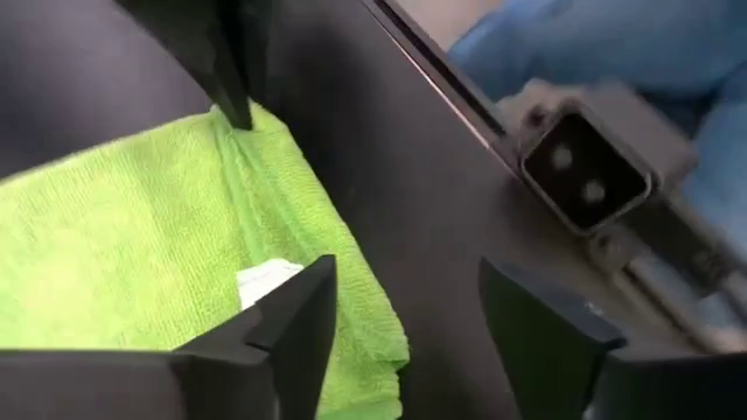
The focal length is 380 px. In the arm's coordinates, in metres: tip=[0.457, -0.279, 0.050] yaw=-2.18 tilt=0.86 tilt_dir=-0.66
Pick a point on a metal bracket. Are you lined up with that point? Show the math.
Metal bracket: at (580, 169)
Where the gripper would land if it went straight down: (397, 313)
Error right in the picture ≈ 0.067 m
Error up in the picture ≈ 0.047 m
Picture right, in the arm's axes = (cos(yaw), sin(yaw)) = (cos(-2.18), sin(-2.18)) = (-0.572, -0.820)
Picture up, in the arm's axes = (-sin(yaw), cos(yaw)) = (0.820, -0.572)
Move = error right × picture right + error up × picture up = 0.067 × (-0.572, -0.820) + 0.047 × (0.820, -0.572) = (0.000, -0.082) m
Goal = tip + move = (0.457, -0.279) + (0.000, -0.082) = (0.457, -0.361) m
Distance to move = √(0.000² + (-0.082)²) = 0.082 m
Lined up (within 0.02 m)? 0.082 ≥ 0.02, so no
